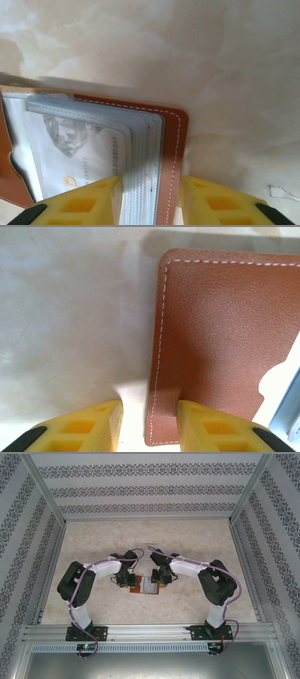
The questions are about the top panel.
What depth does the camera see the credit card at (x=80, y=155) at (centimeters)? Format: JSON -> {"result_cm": 9.2}
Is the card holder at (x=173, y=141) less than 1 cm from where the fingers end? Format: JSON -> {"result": false}
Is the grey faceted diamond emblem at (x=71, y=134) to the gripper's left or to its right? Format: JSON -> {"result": "left"}
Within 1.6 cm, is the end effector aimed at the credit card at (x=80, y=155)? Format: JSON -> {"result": false}
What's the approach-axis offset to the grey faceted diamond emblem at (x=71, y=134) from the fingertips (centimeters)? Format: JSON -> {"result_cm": 0.8}
